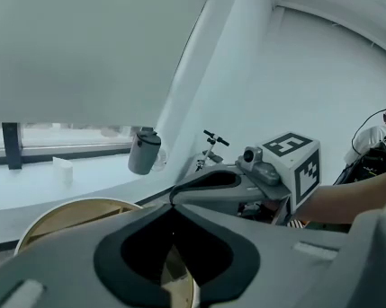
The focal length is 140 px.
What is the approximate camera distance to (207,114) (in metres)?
1.182

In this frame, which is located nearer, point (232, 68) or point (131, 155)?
point (131, 155)

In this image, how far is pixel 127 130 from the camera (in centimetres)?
121.9

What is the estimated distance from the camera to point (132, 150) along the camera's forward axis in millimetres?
887

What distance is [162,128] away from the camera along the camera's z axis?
1047 millimetres

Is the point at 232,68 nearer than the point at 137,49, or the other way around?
the point at 137,49

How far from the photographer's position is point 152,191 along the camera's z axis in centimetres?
118.8

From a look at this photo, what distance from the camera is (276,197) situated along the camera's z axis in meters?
0.139

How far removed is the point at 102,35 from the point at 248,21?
1.240m

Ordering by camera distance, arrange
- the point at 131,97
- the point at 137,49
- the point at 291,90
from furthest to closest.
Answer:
the point at 291,90 → the point at 131,97 → the point at 137,49

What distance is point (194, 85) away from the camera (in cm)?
87.4

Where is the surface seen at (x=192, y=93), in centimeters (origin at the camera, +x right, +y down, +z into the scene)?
(0.7, -41.9, 88.8)

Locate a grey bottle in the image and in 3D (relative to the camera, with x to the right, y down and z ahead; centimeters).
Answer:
(143, 150), at (-32.7, -2.0, 85.8)

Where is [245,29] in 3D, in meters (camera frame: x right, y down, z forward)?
(0.514, -1.098, 0.904)

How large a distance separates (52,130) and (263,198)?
3.758ft

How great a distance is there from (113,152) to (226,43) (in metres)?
1.218

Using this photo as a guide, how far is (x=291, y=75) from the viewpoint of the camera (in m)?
1.417

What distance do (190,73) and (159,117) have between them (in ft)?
1.369
